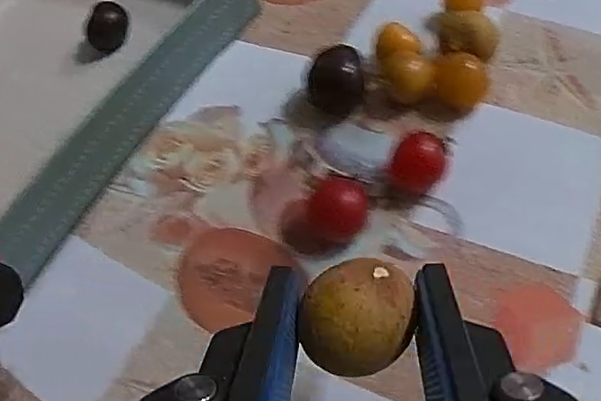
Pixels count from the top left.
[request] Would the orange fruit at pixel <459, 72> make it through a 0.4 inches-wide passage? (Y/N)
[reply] N.
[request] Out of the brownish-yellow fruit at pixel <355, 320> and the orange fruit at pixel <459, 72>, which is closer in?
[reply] The brownish-yellow fruit.
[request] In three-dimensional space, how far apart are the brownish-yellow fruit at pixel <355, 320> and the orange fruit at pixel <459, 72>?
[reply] 5.4 inches.
